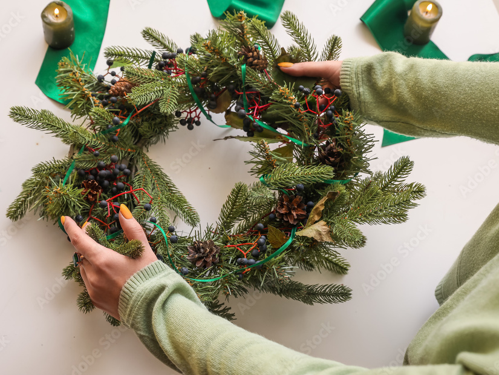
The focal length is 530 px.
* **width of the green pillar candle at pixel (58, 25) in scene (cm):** 3.9
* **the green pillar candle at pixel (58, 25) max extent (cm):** 6.2
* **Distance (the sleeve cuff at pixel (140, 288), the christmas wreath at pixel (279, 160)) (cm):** 21.2
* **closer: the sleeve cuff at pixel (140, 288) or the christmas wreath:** sleeve cuff
